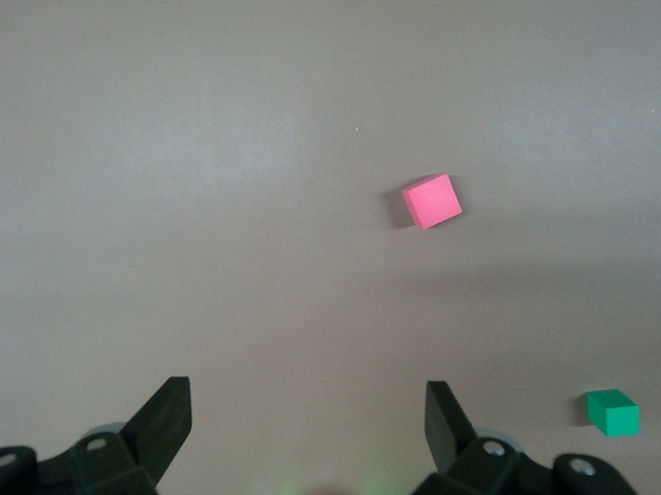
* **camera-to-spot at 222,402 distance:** 68.4 cm
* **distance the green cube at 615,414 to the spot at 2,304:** 100.3 cm
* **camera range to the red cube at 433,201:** 55.4 cm
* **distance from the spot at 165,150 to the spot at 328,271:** 31.3 cm
